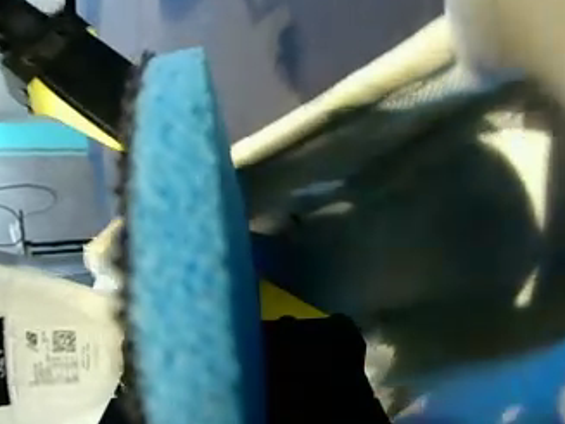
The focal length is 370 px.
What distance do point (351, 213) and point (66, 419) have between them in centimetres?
15.0

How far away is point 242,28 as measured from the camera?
0.20 m

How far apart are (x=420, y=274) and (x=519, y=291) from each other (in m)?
0.04

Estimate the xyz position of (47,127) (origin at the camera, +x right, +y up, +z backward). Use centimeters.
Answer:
(-160.0, 52.5, -206.2)

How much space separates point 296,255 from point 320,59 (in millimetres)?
101

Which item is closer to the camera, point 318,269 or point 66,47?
point 66,47

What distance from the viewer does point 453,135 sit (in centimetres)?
12.4

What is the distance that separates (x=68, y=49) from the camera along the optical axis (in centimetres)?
7.6

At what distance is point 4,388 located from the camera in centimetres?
8.9

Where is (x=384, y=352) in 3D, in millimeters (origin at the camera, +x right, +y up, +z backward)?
(49, -67, -159)

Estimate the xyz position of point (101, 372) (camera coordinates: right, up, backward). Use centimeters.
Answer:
(-6.7, -6.6, -12.0)

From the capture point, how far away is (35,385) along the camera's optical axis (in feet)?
0.33

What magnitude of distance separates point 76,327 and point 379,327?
127 millimetres

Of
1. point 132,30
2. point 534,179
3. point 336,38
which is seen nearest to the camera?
point 534,179

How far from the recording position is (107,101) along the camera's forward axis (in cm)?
8.0

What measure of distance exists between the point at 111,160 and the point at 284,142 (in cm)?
38.5

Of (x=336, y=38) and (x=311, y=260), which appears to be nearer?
(x=336, y=38)

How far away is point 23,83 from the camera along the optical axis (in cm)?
7.3

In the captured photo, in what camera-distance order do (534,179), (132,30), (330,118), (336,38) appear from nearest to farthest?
(330,118)
(534,179)
(336,38)
(132,30)

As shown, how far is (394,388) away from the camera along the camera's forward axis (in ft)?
0.51

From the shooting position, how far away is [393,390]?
6.18 inches

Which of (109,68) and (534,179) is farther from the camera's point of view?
(534,179)
